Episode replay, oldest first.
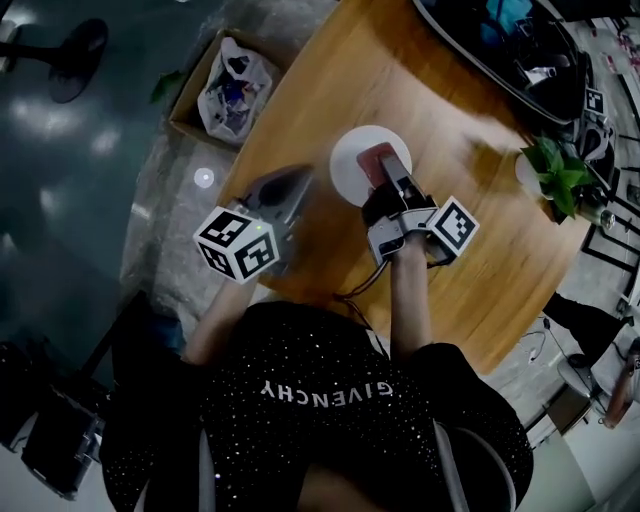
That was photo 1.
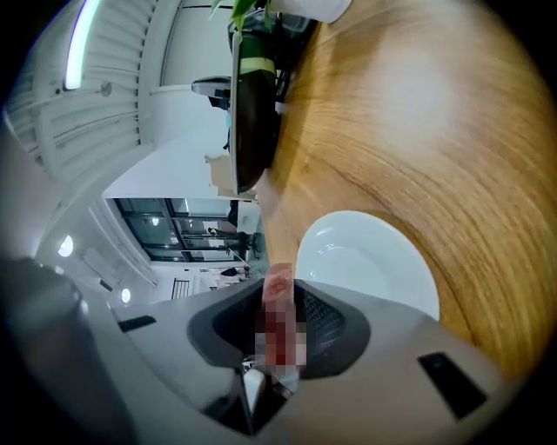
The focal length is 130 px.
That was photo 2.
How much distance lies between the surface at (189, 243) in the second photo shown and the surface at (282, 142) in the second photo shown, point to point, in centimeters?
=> 527.9
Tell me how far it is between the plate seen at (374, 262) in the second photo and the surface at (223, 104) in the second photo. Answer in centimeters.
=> 46.2
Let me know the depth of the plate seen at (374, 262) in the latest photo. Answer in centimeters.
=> 7.5
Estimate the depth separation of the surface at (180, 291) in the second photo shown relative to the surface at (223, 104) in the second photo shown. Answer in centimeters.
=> 411.2
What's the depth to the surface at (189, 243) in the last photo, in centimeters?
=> 419.8
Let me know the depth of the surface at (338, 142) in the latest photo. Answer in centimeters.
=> 12.0
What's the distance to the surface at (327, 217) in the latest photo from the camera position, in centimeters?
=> 11.8
